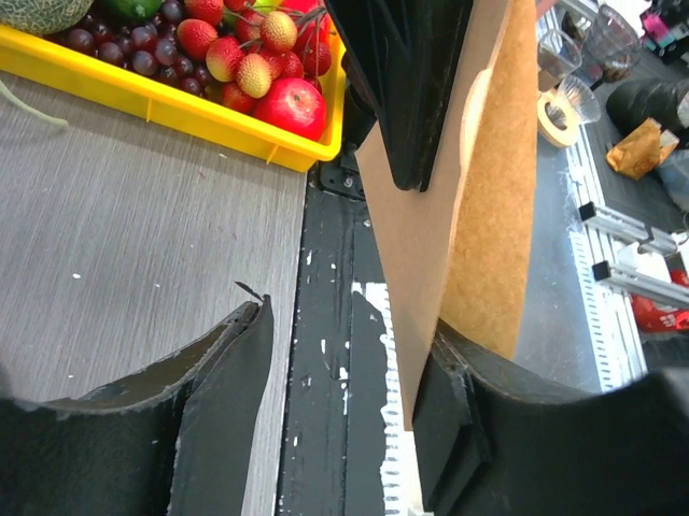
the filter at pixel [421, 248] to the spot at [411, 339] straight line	2.7 centimeters.
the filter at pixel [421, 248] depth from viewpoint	12.5 centimeters.
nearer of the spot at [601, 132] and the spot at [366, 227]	The spot at [366, 227].
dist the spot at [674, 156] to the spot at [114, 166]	353.9 centimeters.
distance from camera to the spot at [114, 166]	38.9 centimeters.
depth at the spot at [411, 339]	12.6 centimeters.
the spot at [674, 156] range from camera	285.4 centimeters.
